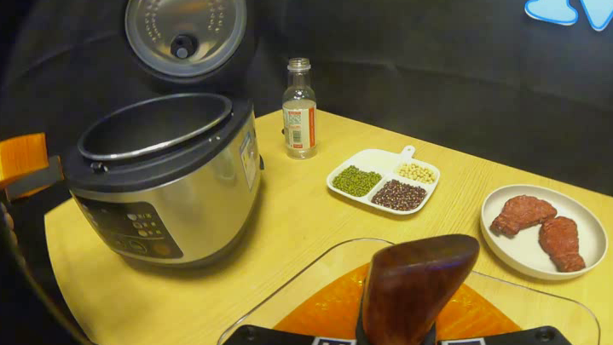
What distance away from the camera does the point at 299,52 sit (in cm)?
70.9

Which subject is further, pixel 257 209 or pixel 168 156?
pixel 257 209

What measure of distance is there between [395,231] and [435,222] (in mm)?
59

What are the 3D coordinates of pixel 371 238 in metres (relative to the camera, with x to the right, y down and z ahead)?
(0.076, 0.095, 0.326)

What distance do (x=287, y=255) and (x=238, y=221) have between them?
2.89 inches

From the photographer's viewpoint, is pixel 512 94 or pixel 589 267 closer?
pixel 589 267

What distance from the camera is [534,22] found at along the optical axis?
0.306 meters

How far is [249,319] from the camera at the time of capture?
23.3 cm

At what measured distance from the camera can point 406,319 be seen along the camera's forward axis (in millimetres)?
70

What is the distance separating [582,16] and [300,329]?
65.6 cm

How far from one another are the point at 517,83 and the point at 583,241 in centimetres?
37.5

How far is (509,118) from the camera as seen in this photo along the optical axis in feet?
1.435

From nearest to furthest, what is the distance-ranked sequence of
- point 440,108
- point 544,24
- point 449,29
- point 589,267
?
point 589,267, point 544,24, point 449,29, point 440,108

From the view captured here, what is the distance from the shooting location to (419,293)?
67 millimetres

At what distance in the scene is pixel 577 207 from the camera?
26.3 cm

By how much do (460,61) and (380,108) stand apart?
0.236m

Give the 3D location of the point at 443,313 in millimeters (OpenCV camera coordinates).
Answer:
(47, 65, 84)

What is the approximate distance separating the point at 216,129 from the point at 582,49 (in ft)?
2.081

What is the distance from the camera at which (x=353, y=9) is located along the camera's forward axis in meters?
0.545

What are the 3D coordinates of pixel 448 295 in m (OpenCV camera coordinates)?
(0.039, 0.044, 0.067)

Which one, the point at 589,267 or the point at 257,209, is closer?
the point at 589,267

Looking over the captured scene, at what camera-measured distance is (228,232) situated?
0.923ft

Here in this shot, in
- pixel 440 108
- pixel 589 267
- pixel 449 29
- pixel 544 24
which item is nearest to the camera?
pixel 589 267
